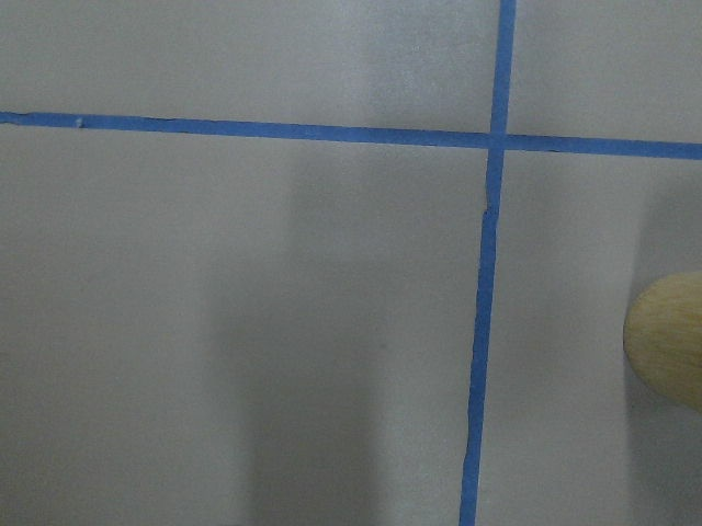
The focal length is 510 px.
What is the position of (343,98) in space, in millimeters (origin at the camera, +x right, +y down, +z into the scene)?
(-6, -109, 338)

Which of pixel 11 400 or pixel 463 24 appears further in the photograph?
pixel 11 400

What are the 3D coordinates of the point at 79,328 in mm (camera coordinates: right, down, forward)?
(-191, 47, 355)

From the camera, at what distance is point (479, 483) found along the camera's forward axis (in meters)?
0.326

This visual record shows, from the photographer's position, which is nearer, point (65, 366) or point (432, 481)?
point (432, 481)

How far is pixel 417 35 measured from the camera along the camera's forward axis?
333mm

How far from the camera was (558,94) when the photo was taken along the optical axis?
1.062 ft

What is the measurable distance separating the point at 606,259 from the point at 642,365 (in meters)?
0.067

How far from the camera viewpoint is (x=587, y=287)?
1.053 feet

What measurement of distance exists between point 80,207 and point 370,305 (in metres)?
0.214

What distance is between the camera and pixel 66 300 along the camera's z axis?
1.169 feet

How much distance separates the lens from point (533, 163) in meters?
0.325

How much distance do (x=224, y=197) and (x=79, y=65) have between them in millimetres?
143

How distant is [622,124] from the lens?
32.0 cm

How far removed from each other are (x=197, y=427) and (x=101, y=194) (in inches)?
6.90

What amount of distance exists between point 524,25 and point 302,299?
229mm

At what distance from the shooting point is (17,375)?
0.360 meters

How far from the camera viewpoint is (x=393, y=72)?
1.098 ft

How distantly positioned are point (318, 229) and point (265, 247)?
0.124 feet

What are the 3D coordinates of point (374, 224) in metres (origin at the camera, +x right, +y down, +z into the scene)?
(0.015, -0.025, 0.335)
